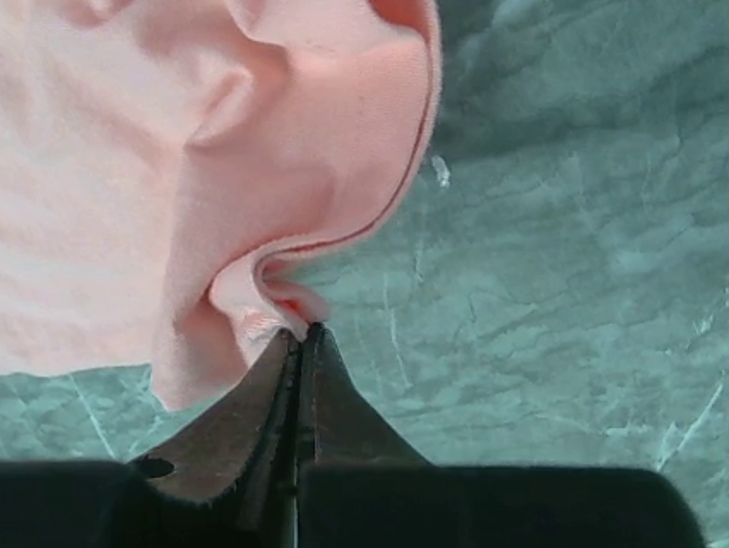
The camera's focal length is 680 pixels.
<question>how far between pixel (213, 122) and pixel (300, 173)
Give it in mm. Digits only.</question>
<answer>26</answer>
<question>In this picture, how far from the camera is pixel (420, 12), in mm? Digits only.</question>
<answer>136</answer>
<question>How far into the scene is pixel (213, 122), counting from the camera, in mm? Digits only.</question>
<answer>167</answer>
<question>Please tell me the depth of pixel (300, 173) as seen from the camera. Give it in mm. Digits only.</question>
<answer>167</answer>
